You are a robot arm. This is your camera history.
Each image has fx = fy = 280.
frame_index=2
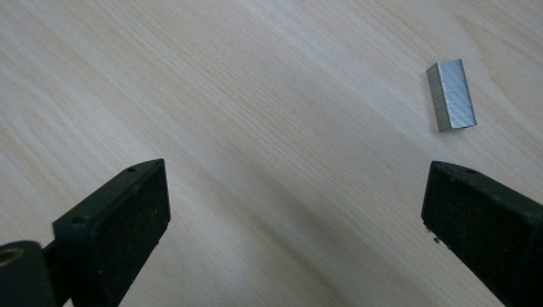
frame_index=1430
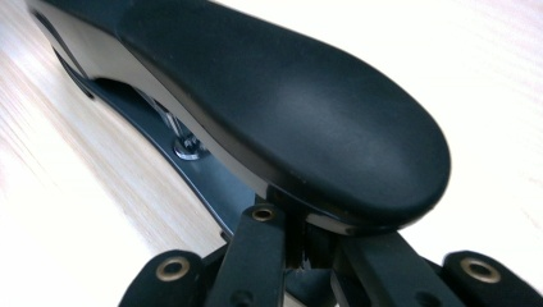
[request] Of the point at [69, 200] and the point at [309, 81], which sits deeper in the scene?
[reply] point at [69, 200]
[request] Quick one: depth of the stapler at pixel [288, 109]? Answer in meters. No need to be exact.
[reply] 0.07
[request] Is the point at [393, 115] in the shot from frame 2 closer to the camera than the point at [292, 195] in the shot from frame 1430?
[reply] no
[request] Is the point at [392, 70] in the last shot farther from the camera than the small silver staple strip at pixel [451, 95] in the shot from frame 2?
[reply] yes
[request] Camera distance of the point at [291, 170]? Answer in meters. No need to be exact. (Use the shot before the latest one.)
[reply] 0.14
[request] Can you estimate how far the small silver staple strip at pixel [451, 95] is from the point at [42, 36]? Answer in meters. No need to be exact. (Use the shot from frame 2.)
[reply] 0.22
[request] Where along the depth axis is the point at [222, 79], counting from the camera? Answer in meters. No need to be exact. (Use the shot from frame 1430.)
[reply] 0.08
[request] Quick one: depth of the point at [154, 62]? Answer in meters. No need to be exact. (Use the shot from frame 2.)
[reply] 0.15
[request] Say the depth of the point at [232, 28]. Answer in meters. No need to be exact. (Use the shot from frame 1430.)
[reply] 0.08
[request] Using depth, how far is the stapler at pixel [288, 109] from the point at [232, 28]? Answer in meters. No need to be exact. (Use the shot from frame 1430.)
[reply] 0.03
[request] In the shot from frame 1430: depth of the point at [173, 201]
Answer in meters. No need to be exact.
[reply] 0.16
